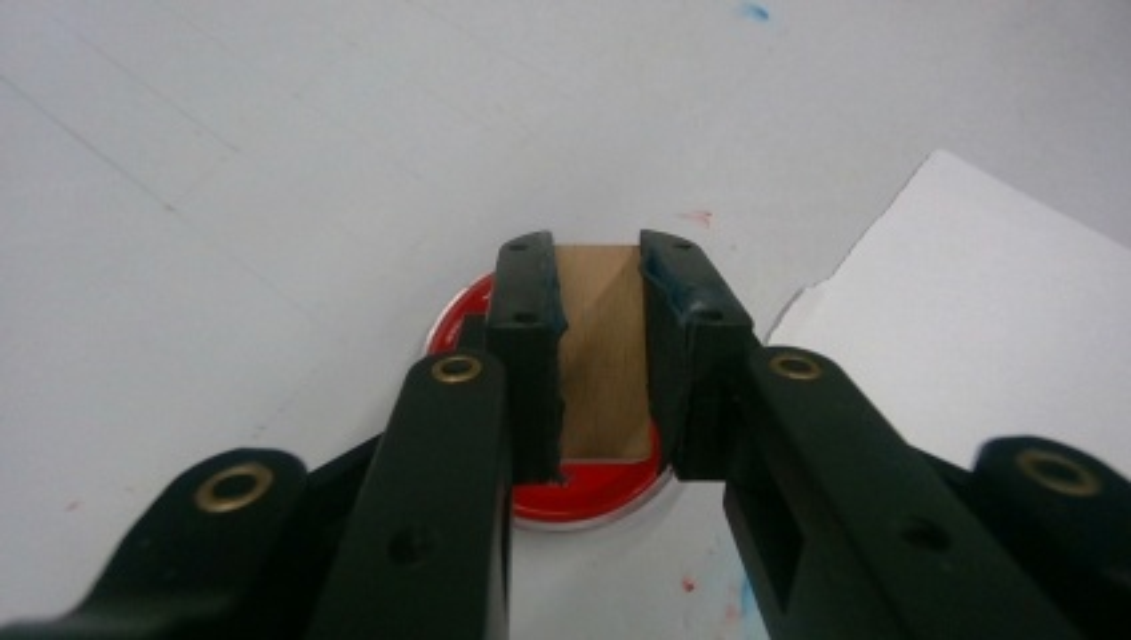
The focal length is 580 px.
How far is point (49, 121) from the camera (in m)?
0.211
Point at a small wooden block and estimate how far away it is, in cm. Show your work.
Location: (601, 364)
Endpoints: (599, 245), (606, 458)
Apparent size = √((606 − 599)² + (458 − 245)²) = 213 px
Actual size ≈ 3.6 cm
Distance = focal length × actual size ÷ apparent size = 580 × 3.6 ÷ 213 = 9.8 cm
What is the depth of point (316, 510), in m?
0.062
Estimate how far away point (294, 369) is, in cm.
17.8
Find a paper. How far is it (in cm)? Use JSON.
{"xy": [966, 313], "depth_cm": 18.2}
